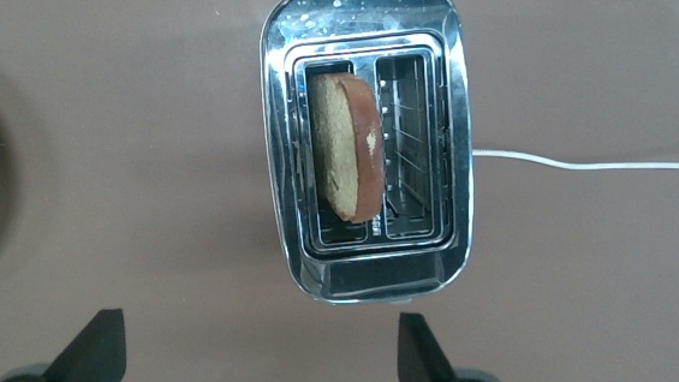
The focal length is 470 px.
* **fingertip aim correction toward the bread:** 4.5cm to the right, then 6.1cm up
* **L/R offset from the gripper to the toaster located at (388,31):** 7.8cm to the right
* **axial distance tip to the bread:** 15.7cm
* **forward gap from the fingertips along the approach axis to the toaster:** 18.6cm
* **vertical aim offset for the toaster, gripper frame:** 12.7cm up
